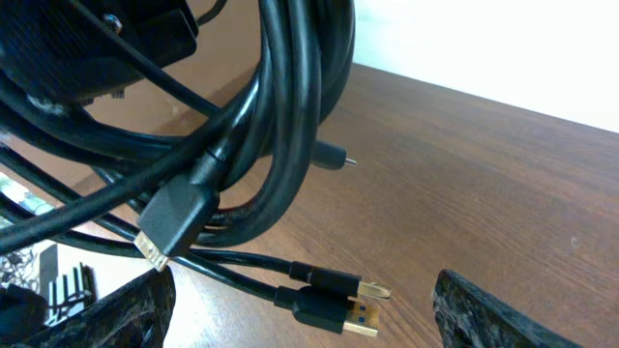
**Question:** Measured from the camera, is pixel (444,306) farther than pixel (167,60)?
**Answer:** No.

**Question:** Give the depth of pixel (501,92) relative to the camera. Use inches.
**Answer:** 21.1

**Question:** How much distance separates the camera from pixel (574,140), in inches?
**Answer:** 17.6

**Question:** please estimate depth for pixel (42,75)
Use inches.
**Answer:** 2.9

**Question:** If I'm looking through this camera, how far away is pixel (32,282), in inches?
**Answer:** 24.3

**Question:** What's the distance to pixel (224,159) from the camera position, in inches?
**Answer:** 3.2

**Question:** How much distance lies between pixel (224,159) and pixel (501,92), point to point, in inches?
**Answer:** 23.3

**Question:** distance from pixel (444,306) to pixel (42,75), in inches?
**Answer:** 4.7

